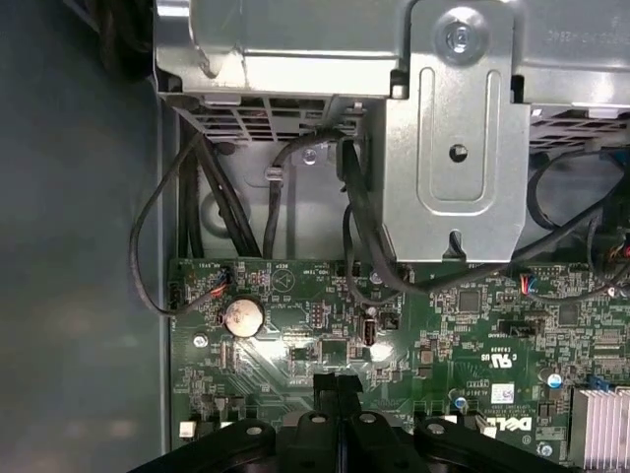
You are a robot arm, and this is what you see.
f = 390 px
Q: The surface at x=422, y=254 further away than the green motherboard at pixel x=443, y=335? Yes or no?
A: no
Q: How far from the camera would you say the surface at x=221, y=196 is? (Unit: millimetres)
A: 215 mm
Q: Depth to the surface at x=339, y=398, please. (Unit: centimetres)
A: 13.6 cm
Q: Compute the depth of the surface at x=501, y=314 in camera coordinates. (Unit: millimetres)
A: 219 mm
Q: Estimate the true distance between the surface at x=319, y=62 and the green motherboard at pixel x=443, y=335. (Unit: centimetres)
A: 16.1 cm
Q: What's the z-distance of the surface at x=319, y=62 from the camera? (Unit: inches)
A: 4.9 in
